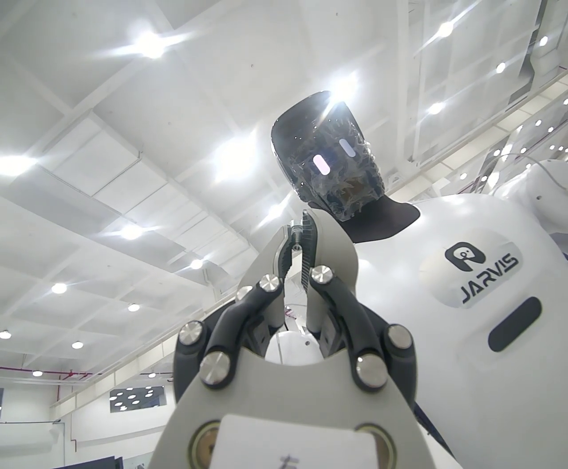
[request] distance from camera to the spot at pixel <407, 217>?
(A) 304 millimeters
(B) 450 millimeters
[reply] (A) 304 millimeters
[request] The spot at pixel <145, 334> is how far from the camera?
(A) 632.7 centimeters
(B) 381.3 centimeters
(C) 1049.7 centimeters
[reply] (A) 632.7 centimeters
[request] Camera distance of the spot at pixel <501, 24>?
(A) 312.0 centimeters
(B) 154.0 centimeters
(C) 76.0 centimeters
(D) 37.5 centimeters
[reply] (A) 312.0 centimeters
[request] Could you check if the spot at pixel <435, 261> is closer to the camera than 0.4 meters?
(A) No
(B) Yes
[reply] (B) Yes
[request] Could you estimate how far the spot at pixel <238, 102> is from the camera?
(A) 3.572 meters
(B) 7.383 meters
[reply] (A) 3.572 meters
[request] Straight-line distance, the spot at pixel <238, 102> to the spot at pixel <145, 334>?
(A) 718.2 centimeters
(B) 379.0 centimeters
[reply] (A) 718.2 centimeters
